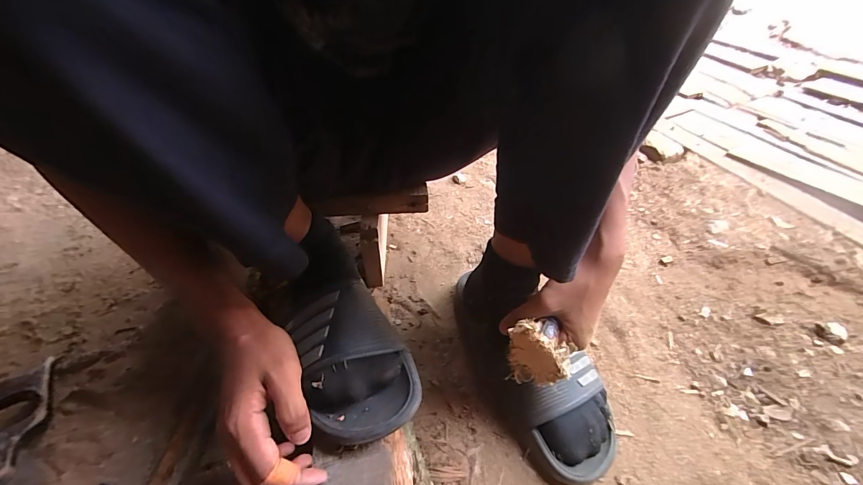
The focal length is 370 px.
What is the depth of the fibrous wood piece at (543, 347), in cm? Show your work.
Opposite edges: (541, 318), (541, 385)
True size ≈ 6.1 cm
Size in pixels = 385 - 318 = 67 px
Distance = focal length * true size / size in pixels = 370 * 6.1 / 67 = 33.7 cm
